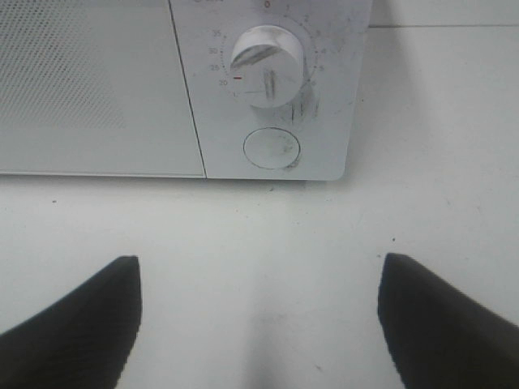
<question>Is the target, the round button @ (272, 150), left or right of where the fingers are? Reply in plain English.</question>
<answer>Right, no doubt.</answer>
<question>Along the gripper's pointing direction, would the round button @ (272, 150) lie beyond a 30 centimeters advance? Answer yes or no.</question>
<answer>no</answer>
